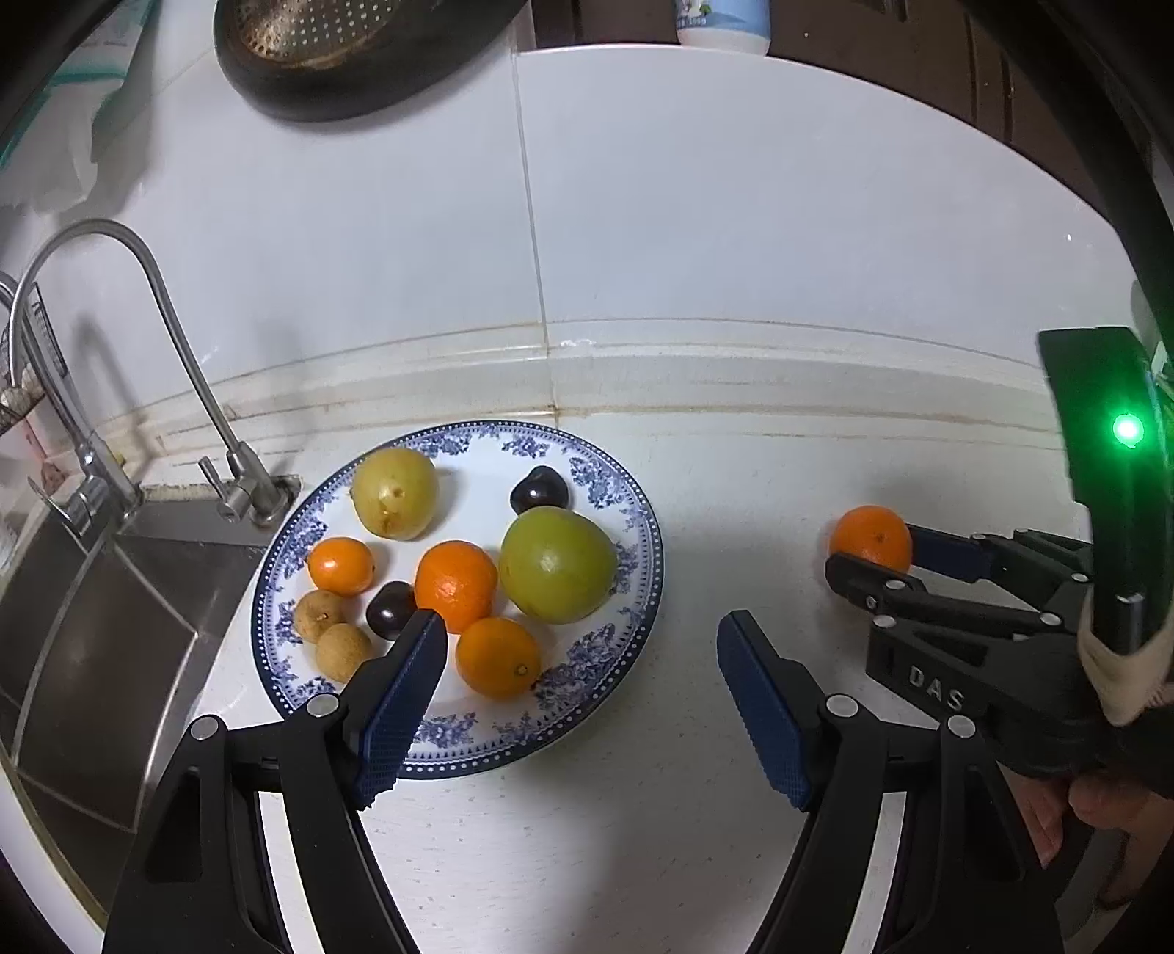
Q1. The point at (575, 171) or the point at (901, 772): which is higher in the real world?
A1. It's the point at (575, 171).

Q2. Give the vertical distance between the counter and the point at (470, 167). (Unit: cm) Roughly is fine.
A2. Its height is 17 cm.

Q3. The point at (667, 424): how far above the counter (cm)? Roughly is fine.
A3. It's 0 cm up.

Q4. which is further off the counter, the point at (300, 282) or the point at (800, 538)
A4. It's the point at (300, 282).

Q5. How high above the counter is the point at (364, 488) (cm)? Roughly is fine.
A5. It's 4 cm up.

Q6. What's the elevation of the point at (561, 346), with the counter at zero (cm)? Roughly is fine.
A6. Its height is 5 cm.

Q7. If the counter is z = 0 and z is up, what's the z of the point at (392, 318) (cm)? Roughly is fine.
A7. Its height is 8 cm.

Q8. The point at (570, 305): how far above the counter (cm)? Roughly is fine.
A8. Its height is 7 cm.

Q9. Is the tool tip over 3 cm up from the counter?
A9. yes

